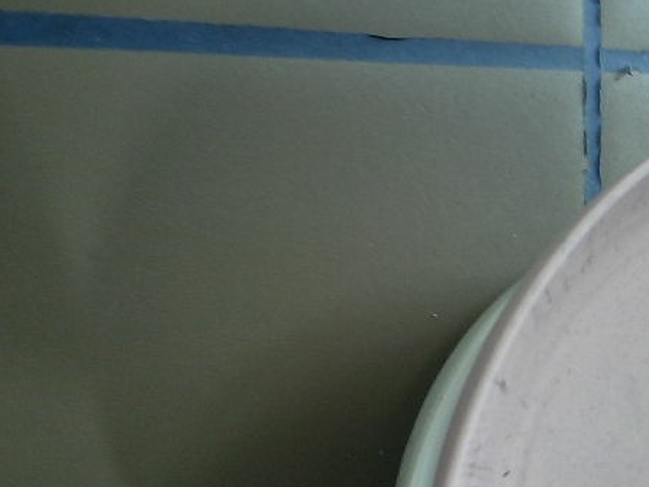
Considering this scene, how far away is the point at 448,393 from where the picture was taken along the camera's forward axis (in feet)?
0.752

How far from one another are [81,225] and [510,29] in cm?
17.5

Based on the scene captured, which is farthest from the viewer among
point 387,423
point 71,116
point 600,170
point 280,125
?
point 600,170

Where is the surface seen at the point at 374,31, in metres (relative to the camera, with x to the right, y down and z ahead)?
(0.018, -0.076, 0.240)

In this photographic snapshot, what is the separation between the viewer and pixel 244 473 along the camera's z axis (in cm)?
23.2

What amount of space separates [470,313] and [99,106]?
0.152 m

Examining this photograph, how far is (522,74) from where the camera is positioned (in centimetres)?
26.6

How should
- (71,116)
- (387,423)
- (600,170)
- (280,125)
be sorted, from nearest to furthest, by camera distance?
(71,116) → (280,125) → (387,423) → (600,170)

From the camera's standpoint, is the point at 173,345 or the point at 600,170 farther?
the point at 600,170

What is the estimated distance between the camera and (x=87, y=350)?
0.212 meters

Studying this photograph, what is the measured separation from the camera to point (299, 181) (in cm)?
23.4

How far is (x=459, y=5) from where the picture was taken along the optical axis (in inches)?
9.94

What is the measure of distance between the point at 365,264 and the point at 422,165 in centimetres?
4.3

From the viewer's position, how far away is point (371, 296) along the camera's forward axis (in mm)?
246

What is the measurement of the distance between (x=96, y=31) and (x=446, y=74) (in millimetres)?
123

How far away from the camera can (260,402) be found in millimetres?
233

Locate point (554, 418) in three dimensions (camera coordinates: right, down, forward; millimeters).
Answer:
(74, 57, 214)

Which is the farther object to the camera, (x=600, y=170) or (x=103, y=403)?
(x=600, y=170)

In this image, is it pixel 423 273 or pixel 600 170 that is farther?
pixel 600 170

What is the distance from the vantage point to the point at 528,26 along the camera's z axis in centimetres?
26.5

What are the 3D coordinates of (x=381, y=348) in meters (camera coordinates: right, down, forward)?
(0.021, 0.039, 0.249)

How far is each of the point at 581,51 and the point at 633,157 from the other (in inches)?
2.12

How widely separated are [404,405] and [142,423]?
94 millimetres
